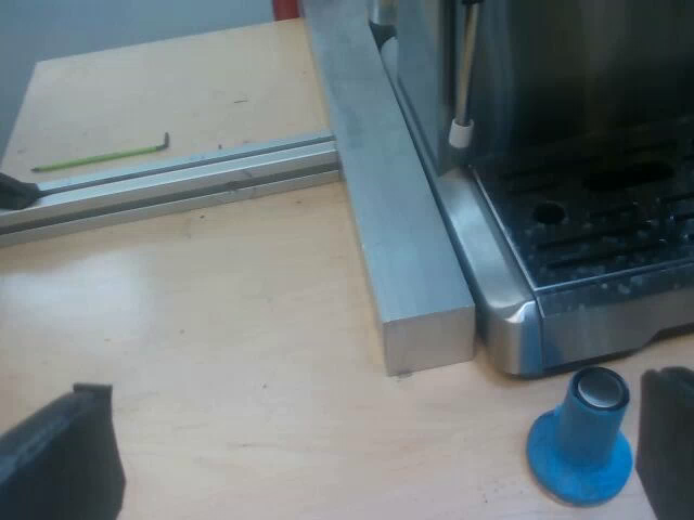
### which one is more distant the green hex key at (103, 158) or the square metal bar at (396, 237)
The green hex key.

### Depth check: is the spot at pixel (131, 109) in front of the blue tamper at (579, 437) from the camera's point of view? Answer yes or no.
No.

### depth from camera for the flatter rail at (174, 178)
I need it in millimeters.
481 millimetres.

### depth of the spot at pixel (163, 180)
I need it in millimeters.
480 millimetres.

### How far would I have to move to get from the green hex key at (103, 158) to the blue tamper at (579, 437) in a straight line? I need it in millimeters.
432 millimetres.

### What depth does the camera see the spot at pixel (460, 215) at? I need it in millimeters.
392 millimetres.

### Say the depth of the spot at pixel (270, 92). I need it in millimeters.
594 millimetres.

